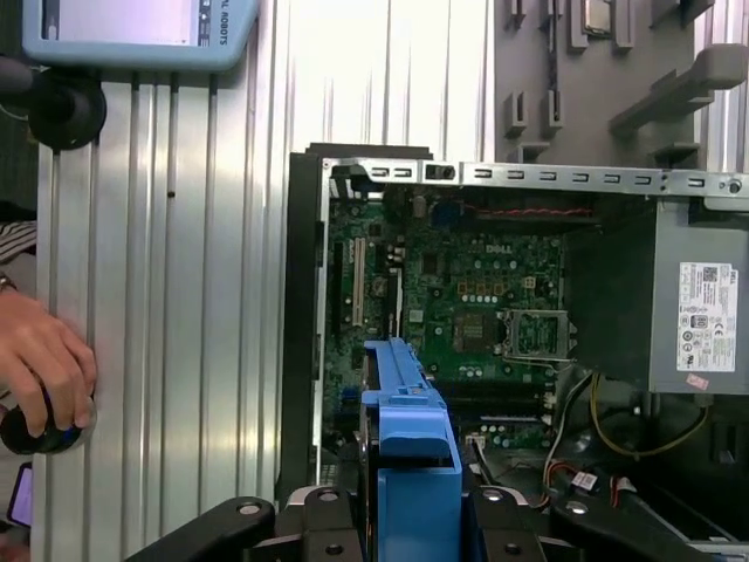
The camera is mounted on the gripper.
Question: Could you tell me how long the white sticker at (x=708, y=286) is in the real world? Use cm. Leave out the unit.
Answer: 7.6

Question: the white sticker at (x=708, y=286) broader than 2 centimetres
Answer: Yes.

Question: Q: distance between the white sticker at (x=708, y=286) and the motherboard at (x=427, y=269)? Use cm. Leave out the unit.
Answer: 23.1

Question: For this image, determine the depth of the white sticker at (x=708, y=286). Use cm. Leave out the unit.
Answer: 32.7

